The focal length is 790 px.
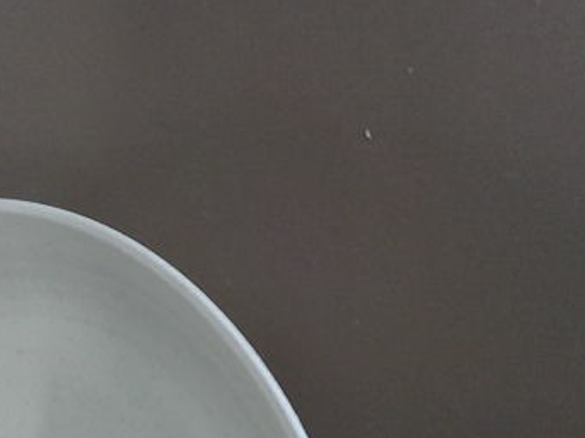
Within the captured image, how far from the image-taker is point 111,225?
233 mm

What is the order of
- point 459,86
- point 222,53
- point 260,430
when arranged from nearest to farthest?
1. point 260,430
2. point 459,86
3. point 222,53

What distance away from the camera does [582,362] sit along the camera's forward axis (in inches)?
7.39

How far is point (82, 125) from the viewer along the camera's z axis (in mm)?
241

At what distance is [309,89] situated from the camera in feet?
0.724

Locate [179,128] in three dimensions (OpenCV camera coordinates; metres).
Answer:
(-0.033, -0.026, 0.231)

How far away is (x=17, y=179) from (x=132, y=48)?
0.054 metres

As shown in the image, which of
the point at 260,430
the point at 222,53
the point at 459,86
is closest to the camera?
the point at 260,430

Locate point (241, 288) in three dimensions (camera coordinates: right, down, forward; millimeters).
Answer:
(-14, 19, 217)

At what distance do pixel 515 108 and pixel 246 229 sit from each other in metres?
0.078

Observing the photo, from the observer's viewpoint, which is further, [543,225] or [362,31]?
[362,31]

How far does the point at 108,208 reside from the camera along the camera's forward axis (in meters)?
0.234

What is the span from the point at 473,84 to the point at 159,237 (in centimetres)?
9.7

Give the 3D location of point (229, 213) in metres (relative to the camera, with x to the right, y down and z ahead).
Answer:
(-0.018, -0.001, 0.222)

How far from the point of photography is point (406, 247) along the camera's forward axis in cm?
20.5

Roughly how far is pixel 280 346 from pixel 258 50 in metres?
0.085

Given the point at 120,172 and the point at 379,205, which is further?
the point at 120,172

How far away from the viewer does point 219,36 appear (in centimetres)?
23.2

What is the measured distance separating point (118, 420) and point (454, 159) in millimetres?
109

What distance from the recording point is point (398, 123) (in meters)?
0.211

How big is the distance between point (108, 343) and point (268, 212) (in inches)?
2.19

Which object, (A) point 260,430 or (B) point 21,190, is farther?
(B) point 21,190

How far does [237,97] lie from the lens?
0.227 meters
